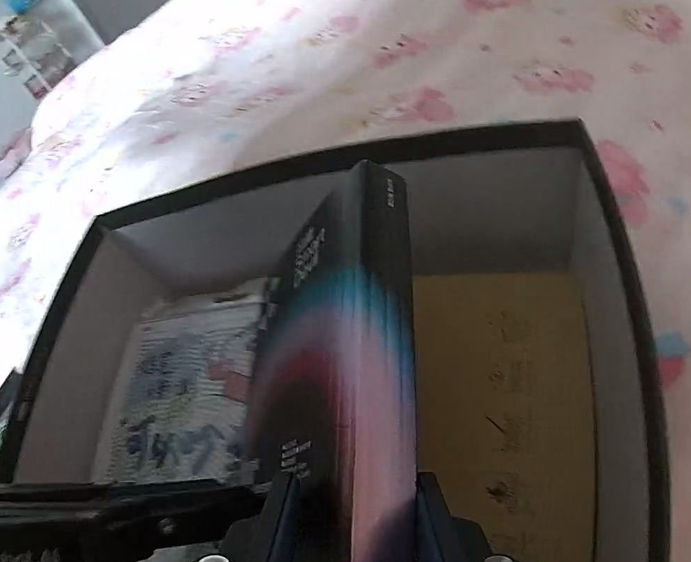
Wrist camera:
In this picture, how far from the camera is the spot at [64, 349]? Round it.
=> about 22 centimetres
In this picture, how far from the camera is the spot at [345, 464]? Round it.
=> about 10 centimetres
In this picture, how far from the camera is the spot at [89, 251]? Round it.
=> about 25 centimetres
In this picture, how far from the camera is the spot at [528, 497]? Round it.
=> about 15 centimetres
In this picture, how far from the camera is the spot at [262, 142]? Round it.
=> about 39 centimetres
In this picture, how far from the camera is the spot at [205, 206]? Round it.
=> about 23 centimetres
